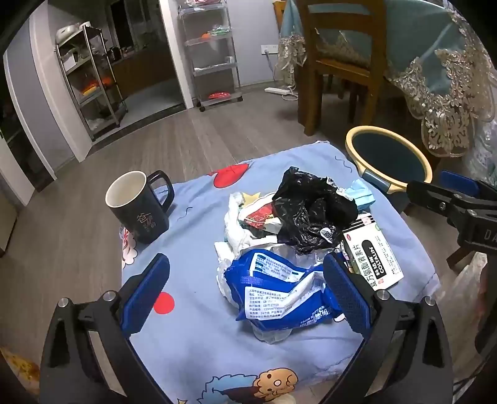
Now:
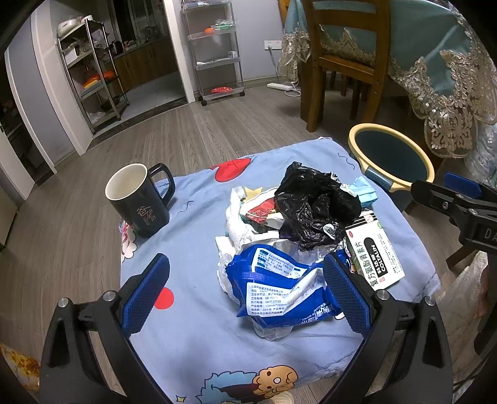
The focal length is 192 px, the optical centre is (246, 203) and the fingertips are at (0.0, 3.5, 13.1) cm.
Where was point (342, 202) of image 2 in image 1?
[337, 206]
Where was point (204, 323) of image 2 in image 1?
[204, 327]
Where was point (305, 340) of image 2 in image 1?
[304, 342]
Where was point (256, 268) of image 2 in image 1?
[253, 272]
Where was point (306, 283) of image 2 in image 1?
[303, 287]
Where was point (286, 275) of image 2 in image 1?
[284, 279]
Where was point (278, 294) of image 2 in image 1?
[276, 297]
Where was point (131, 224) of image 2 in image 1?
[132, 231]
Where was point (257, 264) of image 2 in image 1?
[254, 269]
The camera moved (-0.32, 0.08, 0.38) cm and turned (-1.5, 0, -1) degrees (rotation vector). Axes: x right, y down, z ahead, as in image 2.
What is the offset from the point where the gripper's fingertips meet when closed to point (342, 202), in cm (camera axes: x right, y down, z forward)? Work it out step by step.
Same point in image 1: (337, 206)
Lens distortion: small
With the camera's turn undone = (337, 206) rotated by (1.5, 0, 1) degrees = (337, 203)
Parallax in x = 337 - 342 = -5 px, too small to triangulate
Estimated depth: about 21.6 cm
Right of the camera: about 11.8 cm
Down from the camera: about -0.1 cm
From the fingertips = (right, down, depth) - fingertips = (11.8, -0.1, 21.6) - (0.0, 3.5, 13.1) = (11.8, -3.6, 8.5) cm
Would the fingertips close on that exact spot? no
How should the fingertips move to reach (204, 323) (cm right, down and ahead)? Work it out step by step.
Same point in image 1: (204, 327)
Lens distortion: too large to triangulate
Estimated depth: about 21.8 cm
Right of the camera: about -5.6 cm
Down from the camera: about 16.2 cm
From the fingertips = (right, down, depth) - fingertips = (-5.6, 16.2, 21.8) - (0.0, 3.5, 13.1) = (-5.6, 12.7, 8.7) cm
Would the fingertips close on that exact spot? no
